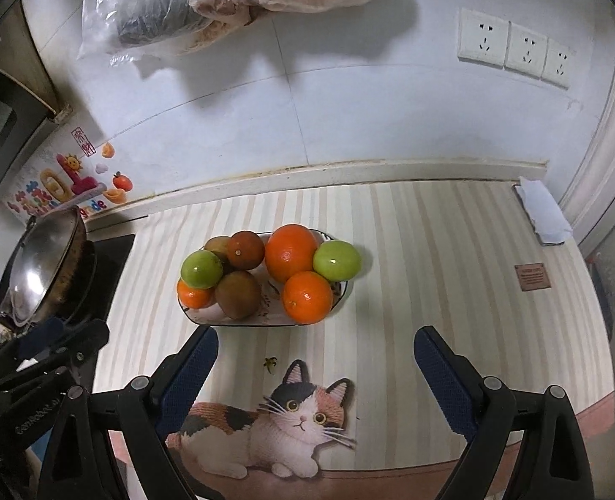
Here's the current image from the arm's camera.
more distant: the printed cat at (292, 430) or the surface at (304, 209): The surface at (304, 209).
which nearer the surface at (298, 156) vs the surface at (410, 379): The surface at (410, 379).
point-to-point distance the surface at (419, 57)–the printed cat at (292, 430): 54 cm.
